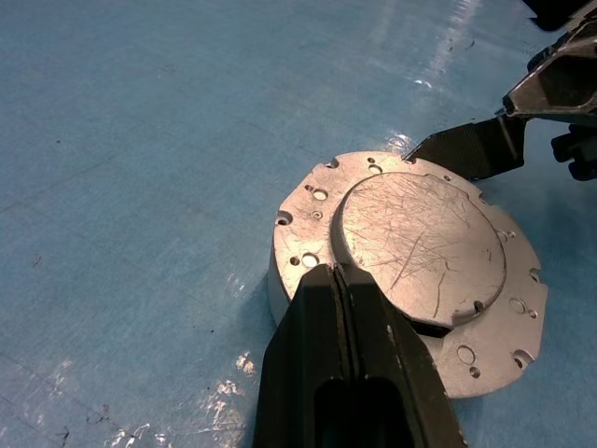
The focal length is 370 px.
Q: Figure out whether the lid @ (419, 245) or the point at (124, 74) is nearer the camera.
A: lid @ (419, 245)
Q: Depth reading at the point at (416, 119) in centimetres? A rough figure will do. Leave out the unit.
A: 24
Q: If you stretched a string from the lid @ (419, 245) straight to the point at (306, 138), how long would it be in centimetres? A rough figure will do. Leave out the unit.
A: 12
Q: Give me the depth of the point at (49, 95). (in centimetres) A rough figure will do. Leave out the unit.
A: 19
